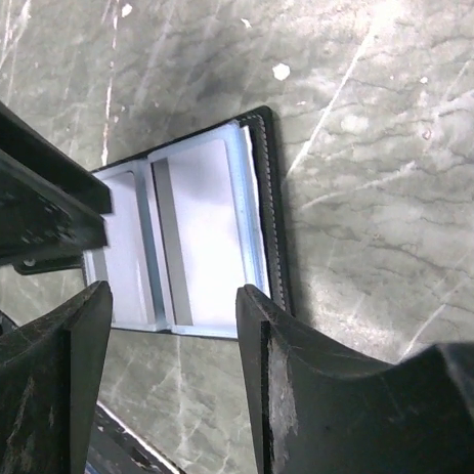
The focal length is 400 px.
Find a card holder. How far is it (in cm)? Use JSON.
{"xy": [196, 222], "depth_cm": 19.6}
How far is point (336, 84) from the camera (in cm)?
15.4
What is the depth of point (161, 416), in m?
0.246
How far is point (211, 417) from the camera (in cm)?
21.8
